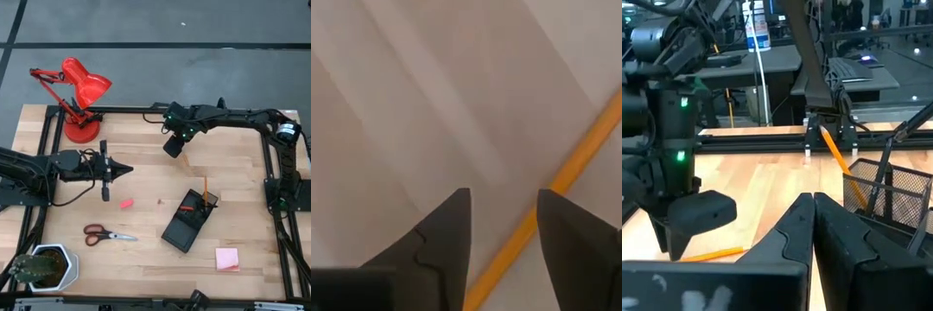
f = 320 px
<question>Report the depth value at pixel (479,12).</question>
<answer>5.5 in</answer>
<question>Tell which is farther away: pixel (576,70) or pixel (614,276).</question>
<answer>pixel (576,70)</answer>
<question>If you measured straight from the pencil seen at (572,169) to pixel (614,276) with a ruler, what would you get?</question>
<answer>3.3 in</answer>
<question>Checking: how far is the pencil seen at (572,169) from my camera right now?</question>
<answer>5.4 in</answer>
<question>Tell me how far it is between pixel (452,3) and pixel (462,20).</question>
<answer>0.4 in</answer>
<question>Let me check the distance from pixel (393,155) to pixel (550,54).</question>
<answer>3.3 in</answer>
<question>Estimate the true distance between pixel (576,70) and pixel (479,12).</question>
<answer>2.0 in</answer>
